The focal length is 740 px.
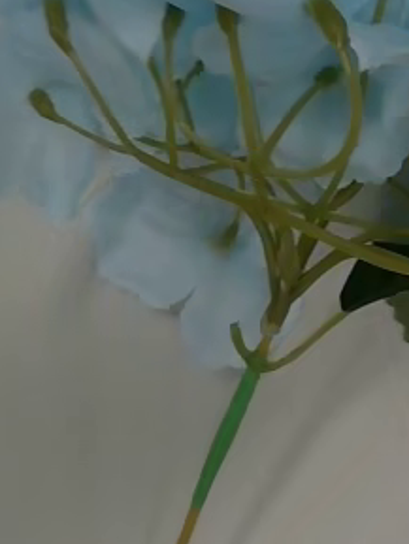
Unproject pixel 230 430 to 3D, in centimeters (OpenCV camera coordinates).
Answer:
(0.8, 4.5, 20.8)

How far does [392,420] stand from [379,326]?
0.03m

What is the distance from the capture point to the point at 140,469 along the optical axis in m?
0.21

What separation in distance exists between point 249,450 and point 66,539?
0.06 metres

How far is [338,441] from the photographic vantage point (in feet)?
0.67

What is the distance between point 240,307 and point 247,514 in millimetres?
65

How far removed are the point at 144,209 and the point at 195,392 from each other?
2.23 inches

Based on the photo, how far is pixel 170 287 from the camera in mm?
188

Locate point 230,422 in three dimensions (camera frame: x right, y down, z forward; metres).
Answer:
(0.007, 0.042, 0.207)

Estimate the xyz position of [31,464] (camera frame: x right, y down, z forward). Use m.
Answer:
(-0.052, 0.058, 0.221)

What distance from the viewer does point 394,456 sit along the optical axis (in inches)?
7.89

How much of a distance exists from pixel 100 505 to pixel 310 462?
2.52 inches

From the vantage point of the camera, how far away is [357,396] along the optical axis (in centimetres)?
20.0

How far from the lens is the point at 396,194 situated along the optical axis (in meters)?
0.18

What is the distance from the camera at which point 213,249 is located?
184mm

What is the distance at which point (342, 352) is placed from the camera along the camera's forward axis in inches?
7.81

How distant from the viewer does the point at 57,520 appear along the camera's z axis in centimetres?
22.2

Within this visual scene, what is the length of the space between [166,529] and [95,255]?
0.08m
